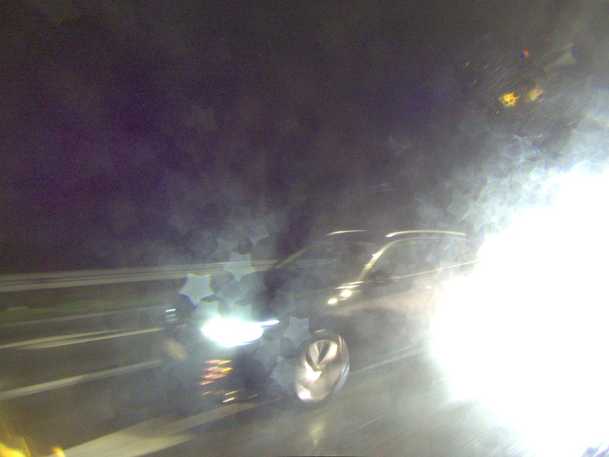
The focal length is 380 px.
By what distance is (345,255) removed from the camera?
392 centimetres

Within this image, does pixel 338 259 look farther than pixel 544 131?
No

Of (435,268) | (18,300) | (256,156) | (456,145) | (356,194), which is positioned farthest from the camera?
(456,145)

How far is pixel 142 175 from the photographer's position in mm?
12658

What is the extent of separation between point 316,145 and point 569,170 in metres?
28.2

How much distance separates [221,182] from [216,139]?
1511 millimetres

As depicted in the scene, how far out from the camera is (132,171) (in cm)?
1322

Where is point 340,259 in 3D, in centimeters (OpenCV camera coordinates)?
(37, 30, 388)

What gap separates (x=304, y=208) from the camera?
1870cm

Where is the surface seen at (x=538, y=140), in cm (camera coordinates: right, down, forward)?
(2134, -772, 3328)

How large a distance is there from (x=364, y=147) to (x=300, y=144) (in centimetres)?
505

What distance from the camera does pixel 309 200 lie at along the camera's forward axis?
1838 centimetres

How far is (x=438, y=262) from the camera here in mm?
4235

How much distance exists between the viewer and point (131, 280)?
806 centimetres

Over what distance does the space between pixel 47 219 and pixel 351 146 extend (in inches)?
467

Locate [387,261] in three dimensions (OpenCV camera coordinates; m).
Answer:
(1.00, 0.38, 4.51)

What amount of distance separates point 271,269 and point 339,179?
15909 mm

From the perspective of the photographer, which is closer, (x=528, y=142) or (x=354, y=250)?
(x=354, y=250)

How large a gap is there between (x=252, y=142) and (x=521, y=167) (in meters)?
26.5

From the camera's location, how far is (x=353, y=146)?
17.3 metres

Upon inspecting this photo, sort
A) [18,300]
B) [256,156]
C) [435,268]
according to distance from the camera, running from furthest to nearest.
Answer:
[256,156] → [18,300] → [435,268]

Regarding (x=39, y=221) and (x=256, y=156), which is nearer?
(x=39, y=221)

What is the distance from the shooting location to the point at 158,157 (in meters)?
13.2
